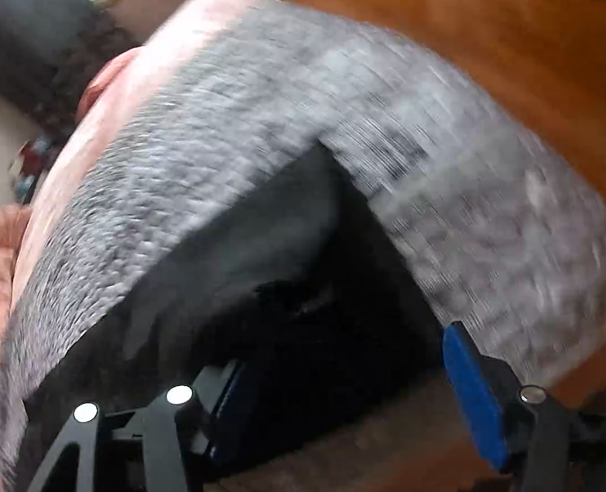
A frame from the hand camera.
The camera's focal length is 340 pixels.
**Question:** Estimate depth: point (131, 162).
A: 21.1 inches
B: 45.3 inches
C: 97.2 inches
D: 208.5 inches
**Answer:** A

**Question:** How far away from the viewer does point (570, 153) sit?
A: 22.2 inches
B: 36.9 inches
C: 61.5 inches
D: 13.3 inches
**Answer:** A

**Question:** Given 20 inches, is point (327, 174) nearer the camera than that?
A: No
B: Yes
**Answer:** B

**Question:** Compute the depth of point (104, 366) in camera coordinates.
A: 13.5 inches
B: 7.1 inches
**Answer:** A

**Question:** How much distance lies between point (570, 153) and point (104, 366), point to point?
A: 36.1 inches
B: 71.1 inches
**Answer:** A

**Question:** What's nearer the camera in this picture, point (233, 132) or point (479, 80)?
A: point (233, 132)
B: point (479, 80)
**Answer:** A

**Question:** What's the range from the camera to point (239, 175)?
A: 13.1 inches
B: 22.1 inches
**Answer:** A

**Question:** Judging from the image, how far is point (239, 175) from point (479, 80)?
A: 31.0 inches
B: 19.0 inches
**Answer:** A

